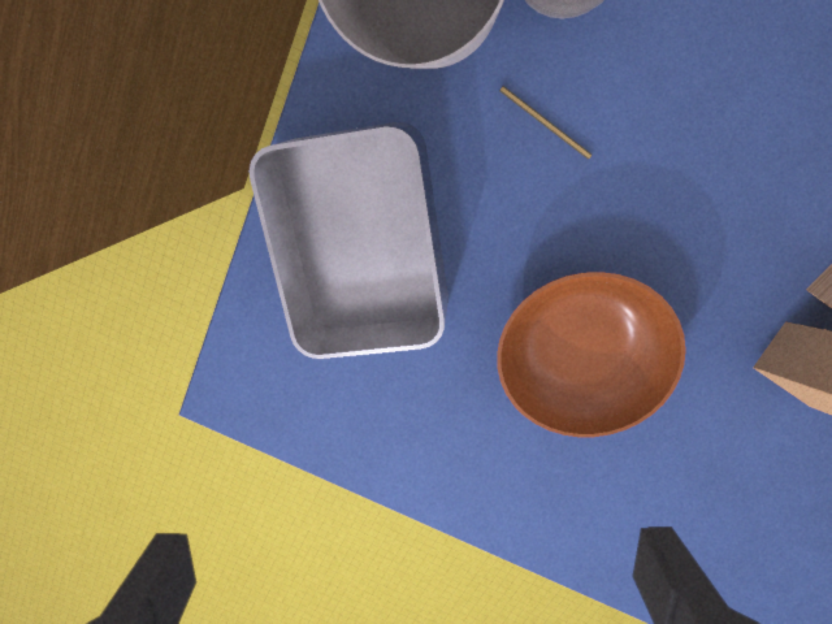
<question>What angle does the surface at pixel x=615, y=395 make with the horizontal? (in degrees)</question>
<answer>44 degrees</answer>
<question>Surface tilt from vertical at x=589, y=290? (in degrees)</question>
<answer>54 degrees</answer>
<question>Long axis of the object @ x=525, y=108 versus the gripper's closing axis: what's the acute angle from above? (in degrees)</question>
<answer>35 degrees</answer>
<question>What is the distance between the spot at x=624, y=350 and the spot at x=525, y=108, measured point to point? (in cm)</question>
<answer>20 cm</answer>
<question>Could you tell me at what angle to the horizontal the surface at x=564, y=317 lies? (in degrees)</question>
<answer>0 degrees</answer>
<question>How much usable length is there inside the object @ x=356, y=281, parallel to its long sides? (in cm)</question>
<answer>15 cm</answer>
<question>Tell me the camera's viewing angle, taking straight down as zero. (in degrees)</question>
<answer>22 degrees</answer>
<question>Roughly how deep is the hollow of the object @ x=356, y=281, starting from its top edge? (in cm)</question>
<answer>5 cm</answer>
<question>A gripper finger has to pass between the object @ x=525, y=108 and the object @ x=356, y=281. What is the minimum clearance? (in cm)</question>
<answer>6 cm</answer>
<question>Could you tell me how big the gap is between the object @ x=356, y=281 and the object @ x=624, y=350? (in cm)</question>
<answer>4 cm</answer>
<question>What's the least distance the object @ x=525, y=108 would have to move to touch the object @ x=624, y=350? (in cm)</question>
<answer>8 cm</answer>
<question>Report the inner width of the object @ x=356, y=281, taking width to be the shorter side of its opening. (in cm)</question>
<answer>11 cm</answer>
